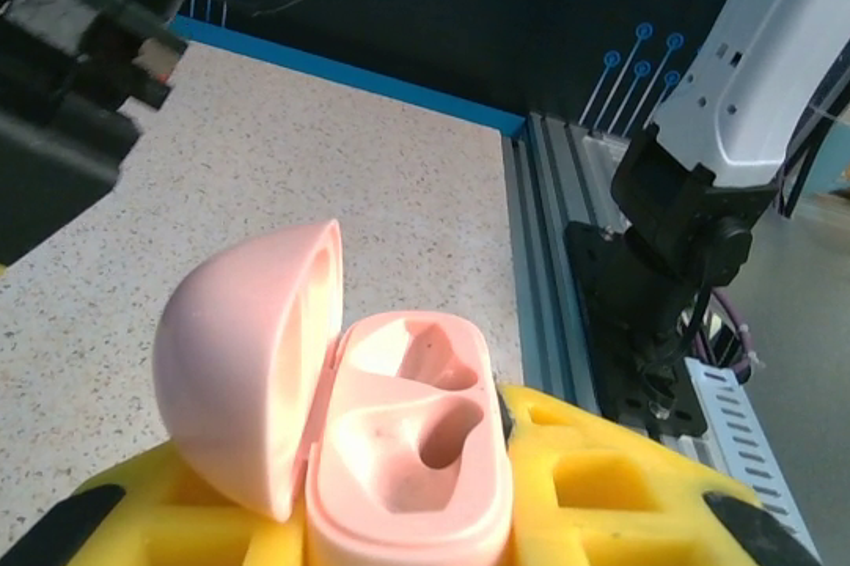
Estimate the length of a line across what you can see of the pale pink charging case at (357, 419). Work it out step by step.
Actual size ≈ 4.1 cm
Edge pixels: (193, 272), (503, 550)
Size in pixels = √((503 − 193)² + (550 − 272)²) = 416 px
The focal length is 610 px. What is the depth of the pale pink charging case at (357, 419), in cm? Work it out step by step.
Depth = focal length × actual size / size in pixels = 610 × 4.1 / 416 = 6.0 cm
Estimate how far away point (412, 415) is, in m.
0.069
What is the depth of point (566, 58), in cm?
67.8
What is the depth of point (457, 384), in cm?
7.9
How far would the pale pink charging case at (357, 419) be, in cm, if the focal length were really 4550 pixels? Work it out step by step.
Depth = focal length × actual size / size in pixels = 4550 × 4.1 / 416 = 44.8 cm
